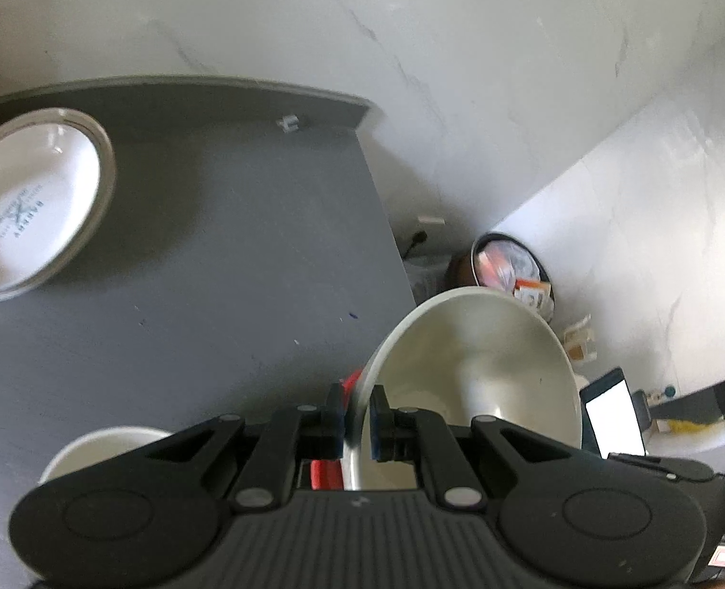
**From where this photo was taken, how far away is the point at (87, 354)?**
226 millimeters

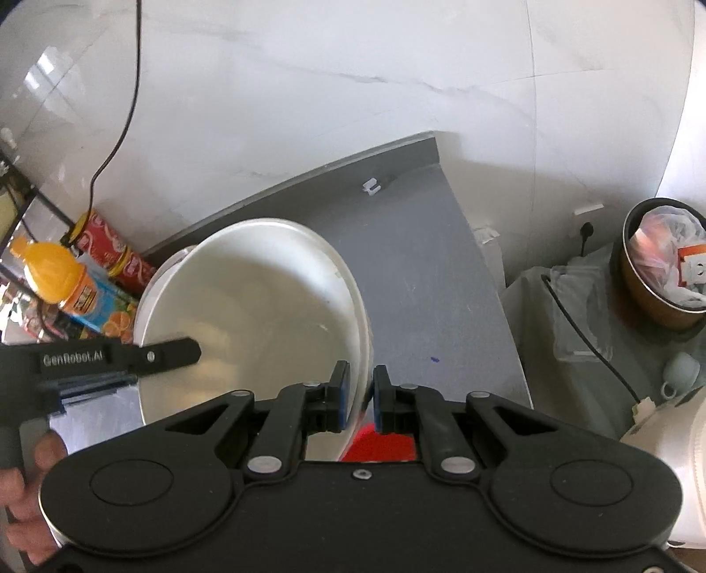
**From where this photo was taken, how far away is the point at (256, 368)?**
185 millimeters

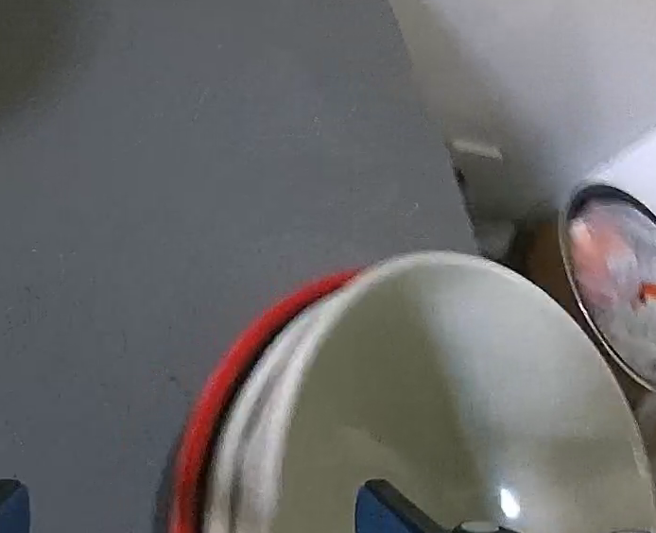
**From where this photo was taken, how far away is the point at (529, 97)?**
765 millimeters

